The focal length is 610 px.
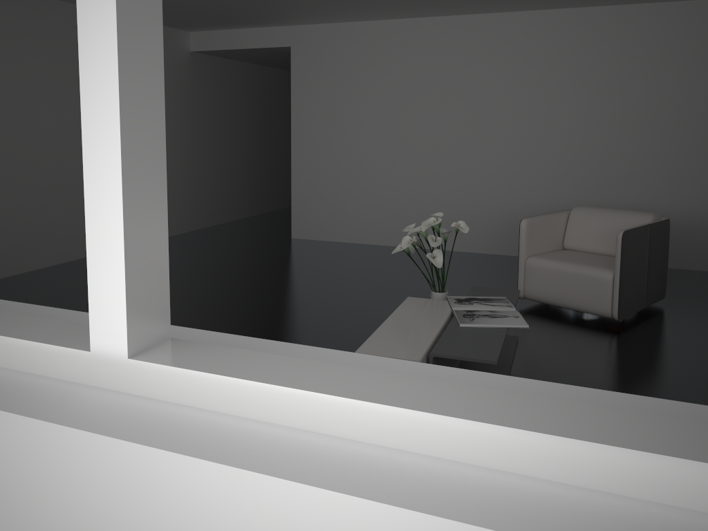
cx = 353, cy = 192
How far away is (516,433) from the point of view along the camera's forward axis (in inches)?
30.6

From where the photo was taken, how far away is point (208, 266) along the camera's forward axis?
19.0 feet

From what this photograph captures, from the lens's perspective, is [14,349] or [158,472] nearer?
[14,349]

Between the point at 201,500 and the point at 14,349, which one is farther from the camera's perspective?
the point at 201,500

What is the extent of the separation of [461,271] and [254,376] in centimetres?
489

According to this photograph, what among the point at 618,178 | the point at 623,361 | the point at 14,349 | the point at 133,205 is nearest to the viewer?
the point at 133,205

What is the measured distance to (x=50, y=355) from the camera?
107 centimetres

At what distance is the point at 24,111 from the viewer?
17.8ft

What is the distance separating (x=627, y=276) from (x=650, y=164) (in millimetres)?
2199

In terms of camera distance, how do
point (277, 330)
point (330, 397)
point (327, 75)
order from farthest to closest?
1. point (327, 75)
2. point (277, 330)
3. point (330, 397)

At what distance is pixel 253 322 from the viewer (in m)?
4.13

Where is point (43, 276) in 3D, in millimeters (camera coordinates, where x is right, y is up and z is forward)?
(-2729, -743, 5358)

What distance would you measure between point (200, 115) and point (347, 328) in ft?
15.4

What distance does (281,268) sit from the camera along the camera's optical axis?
18.8 feet

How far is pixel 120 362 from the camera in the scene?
101 cm

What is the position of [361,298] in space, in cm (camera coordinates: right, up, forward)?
(6, -82, 474)

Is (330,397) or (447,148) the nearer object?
(330,397)

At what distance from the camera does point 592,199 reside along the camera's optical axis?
6038 mm

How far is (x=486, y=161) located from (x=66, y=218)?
4.25 m

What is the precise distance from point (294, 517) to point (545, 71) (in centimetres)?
555

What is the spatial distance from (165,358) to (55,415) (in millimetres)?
176

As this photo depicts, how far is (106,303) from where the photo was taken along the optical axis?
1010 millimetres

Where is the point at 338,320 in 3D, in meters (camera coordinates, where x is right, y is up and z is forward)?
(-0.11, -0.88, 4.19)
